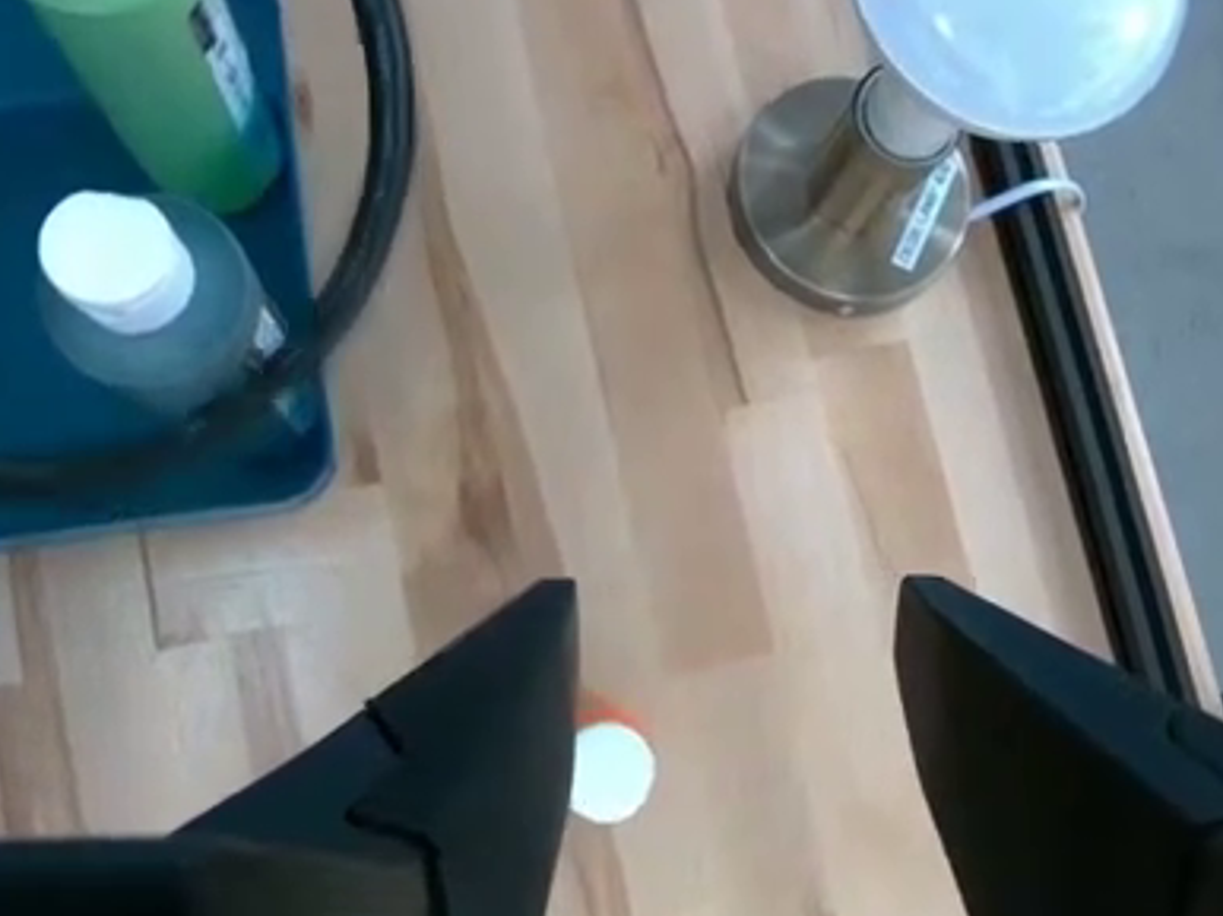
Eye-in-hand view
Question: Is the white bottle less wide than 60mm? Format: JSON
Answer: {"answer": true}

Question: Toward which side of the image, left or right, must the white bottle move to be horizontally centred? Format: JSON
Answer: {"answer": "right"}

